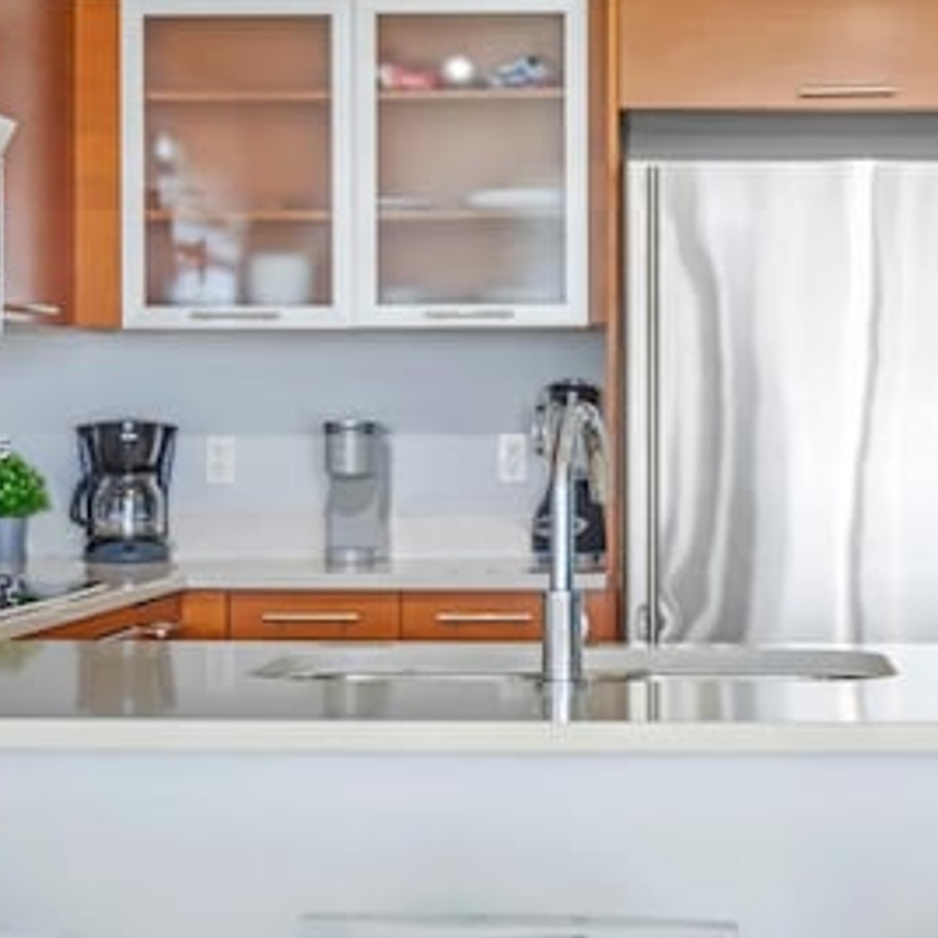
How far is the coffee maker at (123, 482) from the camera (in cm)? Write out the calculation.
Edge pixels: (123, 417), (123, 565)
Real size ≈ 35.6 cm
Apparent size = 565 - 417 = 148 px
Focal length ≈ 1770 px
Depth = focal length * real size / apparent size = 1770 * 35.6 / 148 = 425.8 cm
